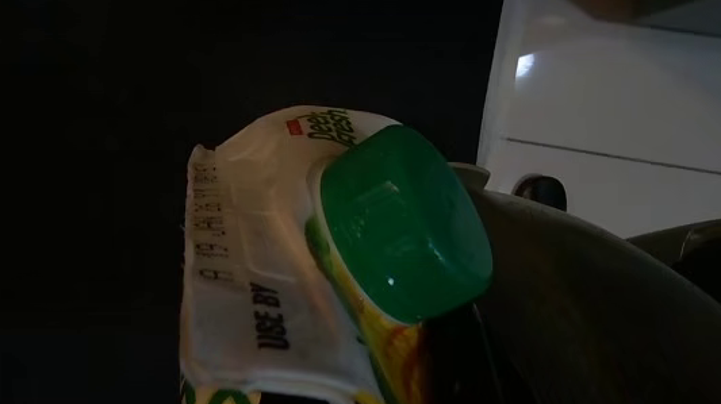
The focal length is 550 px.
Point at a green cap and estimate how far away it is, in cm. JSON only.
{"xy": [399, 214], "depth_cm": 6.9}
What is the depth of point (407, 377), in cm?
7.1
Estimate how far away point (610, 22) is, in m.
0.560
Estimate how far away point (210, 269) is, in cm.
7.1
